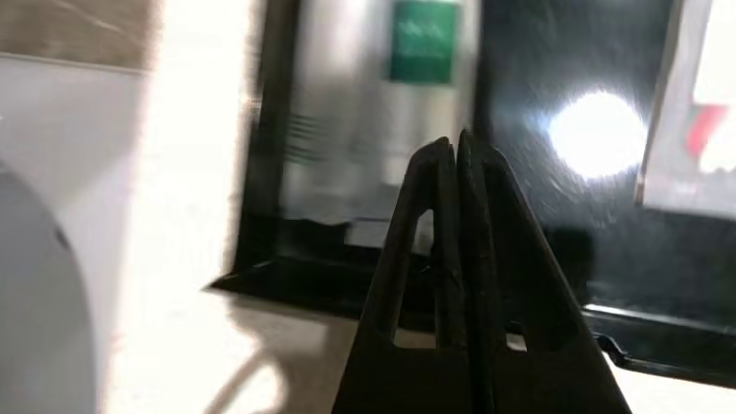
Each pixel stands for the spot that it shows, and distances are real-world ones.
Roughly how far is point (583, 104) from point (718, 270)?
0.076 m

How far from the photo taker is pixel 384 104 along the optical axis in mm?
242

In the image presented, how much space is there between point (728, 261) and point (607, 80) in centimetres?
7.8

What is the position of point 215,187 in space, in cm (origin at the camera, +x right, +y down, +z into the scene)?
(-6.3, -0.9, 26.3)

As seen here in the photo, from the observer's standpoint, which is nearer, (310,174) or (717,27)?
(717,27)

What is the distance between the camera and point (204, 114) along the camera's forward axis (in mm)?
262

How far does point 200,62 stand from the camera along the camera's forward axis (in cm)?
26.1

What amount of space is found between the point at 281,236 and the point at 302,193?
0.066 feet

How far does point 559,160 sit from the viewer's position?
0.739 ft

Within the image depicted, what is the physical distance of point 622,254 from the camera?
0.221 m

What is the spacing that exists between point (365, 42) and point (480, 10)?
0.046m

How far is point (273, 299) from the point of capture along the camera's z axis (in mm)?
251

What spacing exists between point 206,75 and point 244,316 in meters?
0.102

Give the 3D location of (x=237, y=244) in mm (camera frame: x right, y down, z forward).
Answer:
(-53, 15, 259)

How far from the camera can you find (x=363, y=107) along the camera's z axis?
244mm

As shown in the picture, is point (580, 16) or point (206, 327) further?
point (206, 327)

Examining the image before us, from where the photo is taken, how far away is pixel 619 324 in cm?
21.9

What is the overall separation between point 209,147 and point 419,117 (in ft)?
0.294

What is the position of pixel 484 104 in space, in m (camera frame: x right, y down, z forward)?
(0.045, -0.039, 0.232)

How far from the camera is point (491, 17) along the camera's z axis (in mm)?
227
